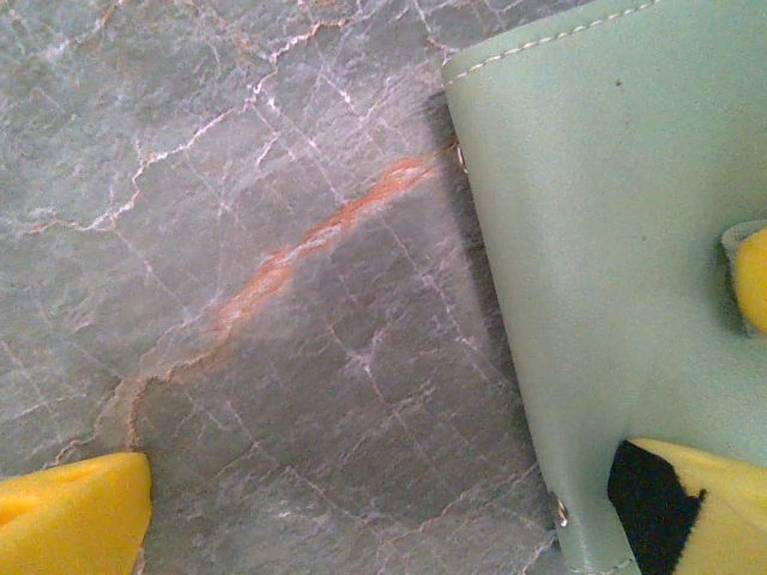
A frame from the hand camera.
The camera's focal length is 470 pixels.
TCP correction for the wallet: 0.037 m to the right; 0.064 m up.
